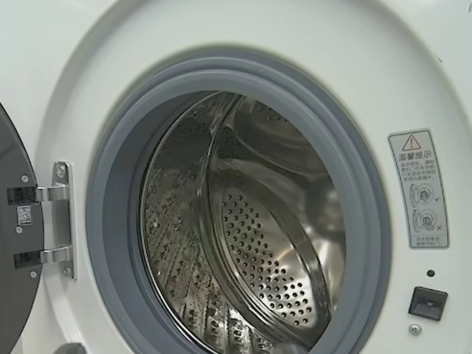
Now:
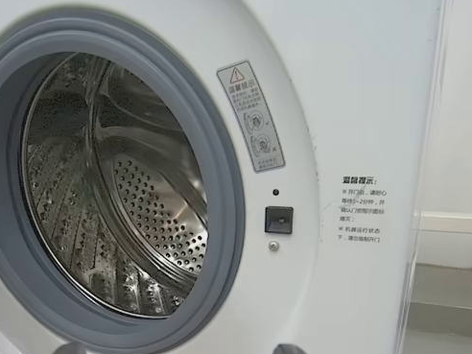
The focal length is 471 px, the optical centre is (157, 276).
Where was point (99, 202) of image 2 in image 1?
[201, 232]
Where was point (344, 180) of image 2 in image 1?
out of view
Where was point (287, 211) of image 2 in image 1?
[440, 296]
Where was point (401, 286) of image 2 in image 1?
out of view
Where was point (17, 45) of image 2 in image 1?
[172, 76]
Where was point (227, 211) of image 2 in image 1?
[369, 282]
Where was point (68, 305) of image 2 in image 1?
[158, 333]
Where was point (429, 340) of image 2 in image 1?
out of view
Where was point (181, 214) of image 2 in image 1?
[284, 257]
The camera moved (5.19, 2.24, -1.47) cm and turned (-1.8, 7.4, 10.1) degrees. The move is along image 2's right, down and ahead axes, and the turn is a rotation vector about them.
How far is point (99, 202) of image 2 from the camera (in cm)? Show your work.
Match in image 1: (201, 232)
Lens distortion: small
Corrected for the turn = (201, 232) rotated by (1.8, -7.4, -10.1) degrees = (131, 216)
Parallax in x = 131 - 99 = 32 px
Pixels from centre = 131 - 157 = -26 px
Depth = (focal length * move right - pixels from centre * move ahead) / parallax = (471 * 5.19 - (-26) * (-1.47)) / 32 = (2444.49 - 38.22) / 32 = 2406.27 / 32 = 75.2 cm
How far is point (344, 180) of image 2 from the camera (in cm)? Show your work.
Match in image 1: out of view, so can't triangulate
Depth ≈ 31.1 cm
